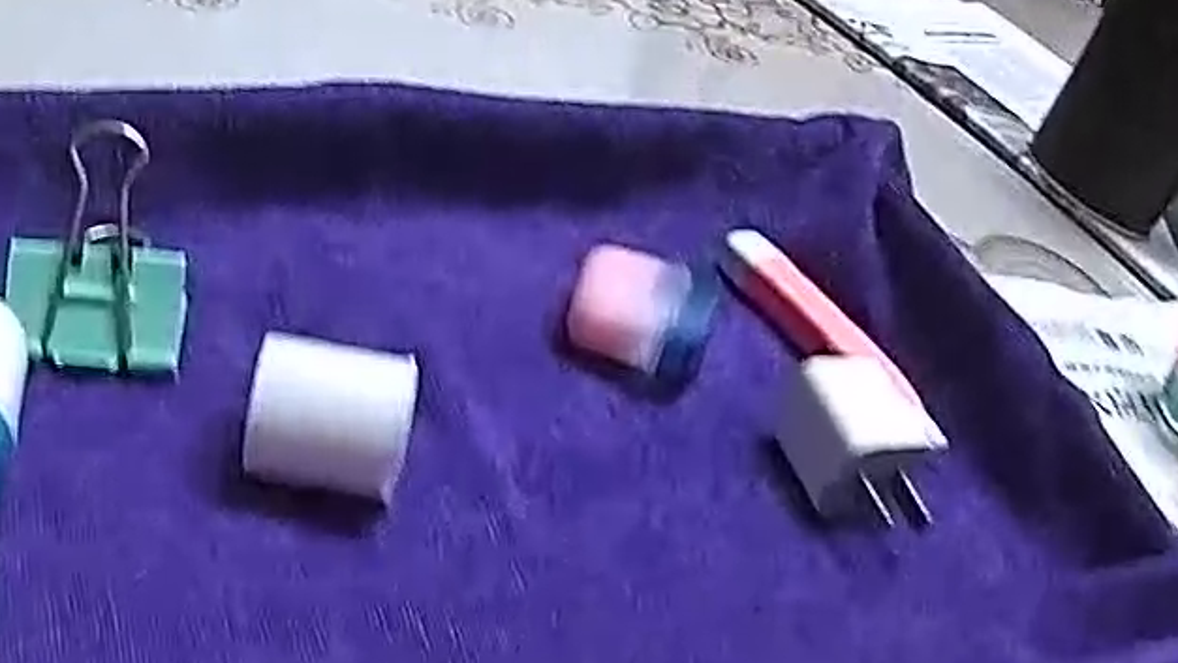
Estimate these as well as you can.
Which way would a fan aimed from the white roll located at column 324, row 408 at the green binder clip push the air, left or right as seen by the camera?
left

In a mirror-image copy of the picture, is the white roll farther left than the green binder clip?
yes

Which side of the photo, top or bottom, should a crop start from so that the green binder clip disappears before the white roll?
top

